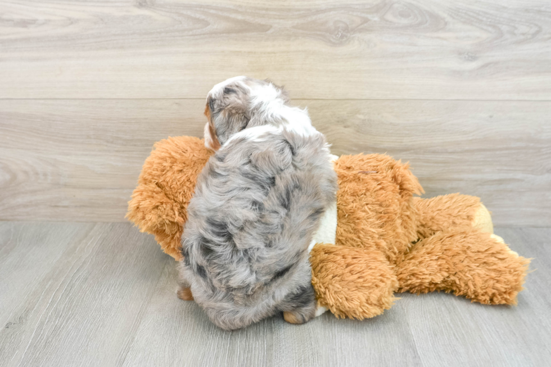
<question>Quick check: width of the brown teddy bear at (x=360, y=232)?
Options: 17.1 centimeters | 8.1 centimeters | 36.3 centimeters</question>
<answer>17.1 centimeters</answer>
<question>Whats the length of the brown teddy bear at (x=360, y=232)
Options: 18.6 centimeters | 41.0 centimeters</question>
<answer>41.0 centimeters</answer>
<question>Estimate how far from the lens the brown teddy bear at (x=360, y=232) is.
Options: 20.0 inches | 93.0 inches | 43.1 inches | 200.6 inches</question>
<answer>20.0 inches</answer>
